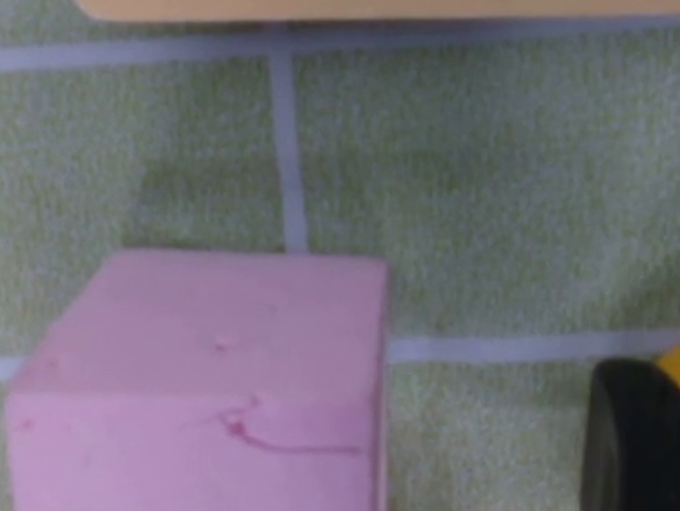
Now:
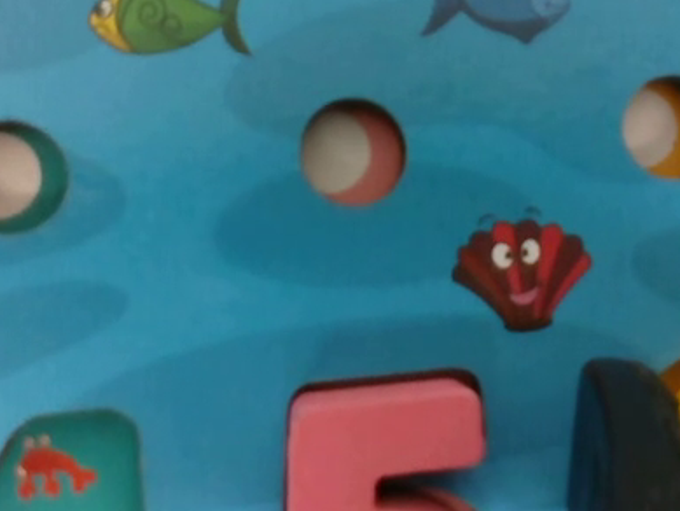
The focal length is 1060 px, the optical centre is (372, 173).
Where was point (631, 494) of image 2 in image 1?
on the gripper
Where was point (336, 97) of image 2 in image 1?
out of view
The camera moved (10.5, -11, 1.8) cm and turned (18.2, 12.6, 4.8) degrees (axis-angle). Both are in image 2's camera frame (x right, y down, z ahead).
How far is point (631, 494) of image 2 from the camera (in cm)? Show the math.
Same point in image 1: it moves with the camera, so can't triangulate
Depth ~ 8.5 cm
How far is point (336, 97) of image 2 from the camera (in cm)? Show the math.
Same point in image 1: out of view, so can't triangulate
Depth ~ 11.4 cm
